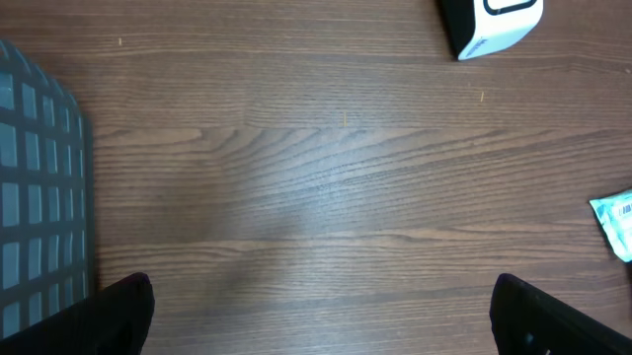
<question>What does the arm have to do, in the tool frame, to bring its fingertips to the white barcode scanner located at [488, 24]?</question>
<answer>right 18.6 cm, up 7.1 cm, forward 31.6 cm</answer>
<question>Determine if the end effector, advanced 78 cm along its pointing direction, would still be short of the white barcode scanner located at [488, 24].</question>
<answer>no</answer>
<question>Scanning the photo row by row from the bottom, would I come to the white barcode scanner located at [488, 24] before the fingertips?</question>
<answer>no</answer>
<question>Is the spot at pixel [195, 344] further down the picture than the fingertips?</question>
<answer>yes</answer>
